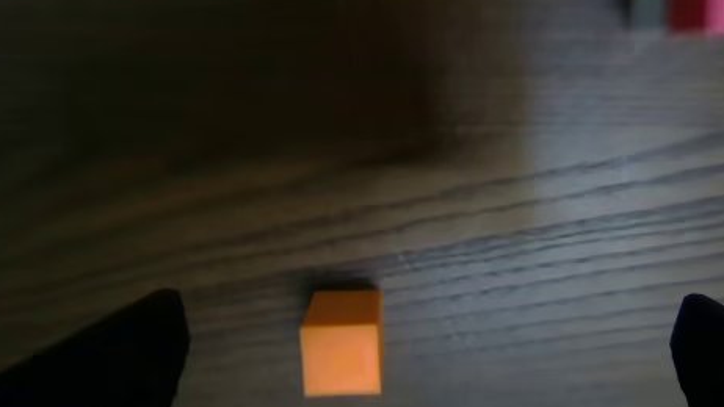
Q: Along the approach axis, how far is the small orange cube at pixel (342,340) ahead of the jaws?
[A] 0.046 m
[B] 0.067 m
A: A
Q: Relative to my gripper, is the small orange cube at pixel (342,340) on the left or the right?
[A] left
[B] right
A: A
